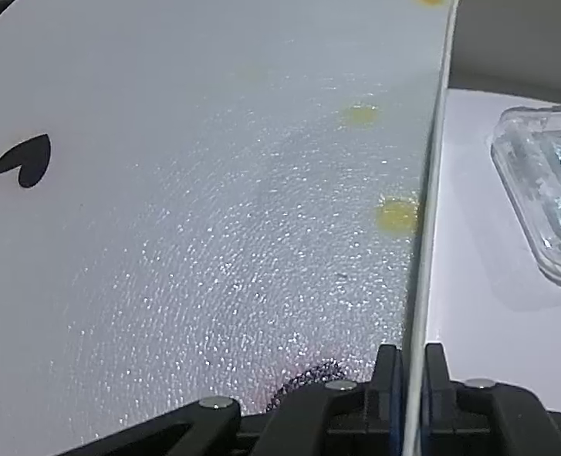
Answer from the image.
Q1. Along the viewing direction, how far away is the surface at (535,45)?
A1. 22.6 cm

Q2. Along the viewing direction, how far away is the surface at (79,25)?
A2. 28.5 cm

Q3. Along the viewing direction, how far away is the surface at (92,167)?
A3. 22.0 cm

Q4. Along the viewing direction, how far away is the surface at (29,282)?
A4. 18.9 cm

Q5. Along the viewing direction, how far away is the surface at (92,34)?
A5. 27.8 cm

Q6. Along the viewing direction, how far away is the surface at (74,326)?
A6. 17.8 cm

